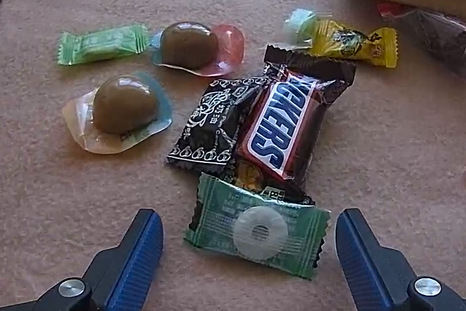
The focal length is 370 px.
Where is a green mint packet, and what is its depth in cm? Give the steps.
Position in the image: (234, 221)
Edge pixels: (195, 208), (322, 245)
Size in pixels = sqrt((322 - 195)**2 + (245 - 208)**2) = 132 px
True size ~ 4.5 cm
Distance = focal length * true size / size in pixels = 370 * 4.5 / 132 = 12.6 cm
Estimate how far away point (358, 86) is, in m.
0.175
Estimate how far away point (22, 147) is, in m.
0.136
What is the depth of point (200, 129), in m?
0.140
